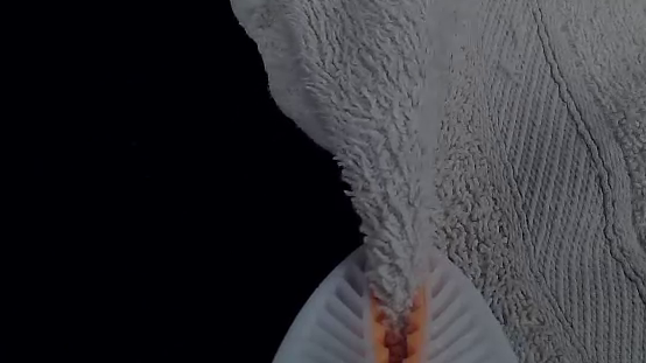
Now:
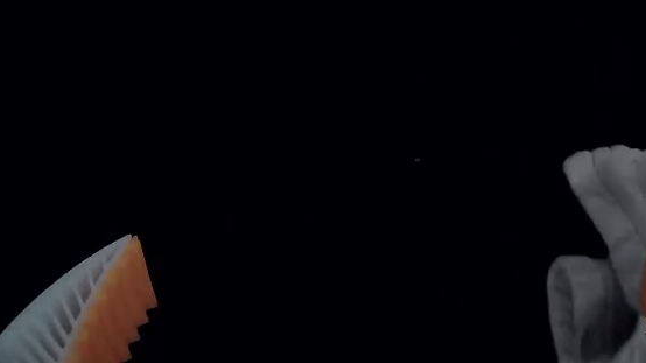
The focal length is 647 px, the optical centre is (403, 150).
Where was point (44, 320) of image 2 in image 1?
on the gripper
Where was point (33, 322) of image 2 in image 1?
on the gripper
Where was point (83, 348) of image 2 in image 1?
on the gripper
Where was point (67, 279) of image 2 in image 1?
on the gripper
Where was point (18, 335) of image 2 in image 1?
on the gripper
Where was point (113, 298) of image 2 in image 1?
on the gripper
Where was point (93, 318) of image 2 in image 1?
on the gripper
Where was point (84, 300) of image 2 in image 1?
on the gripper
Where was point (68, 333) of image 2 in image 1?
on the gripper
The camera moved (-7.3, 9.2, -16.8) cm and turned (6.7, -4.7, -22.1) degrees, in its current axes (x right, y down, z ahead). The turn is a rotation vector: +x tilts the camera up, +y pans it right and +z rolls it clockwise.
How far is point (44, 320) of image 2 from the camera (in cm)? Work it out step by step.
In image 1: it moves with the camera, so can't triangulate
Depth ≈ 9.0 cm
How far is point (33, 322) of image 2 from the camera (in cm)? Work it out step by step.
In image 1: it moves with the camera, so can't triangulate
Depth ≈ 8.8 cm
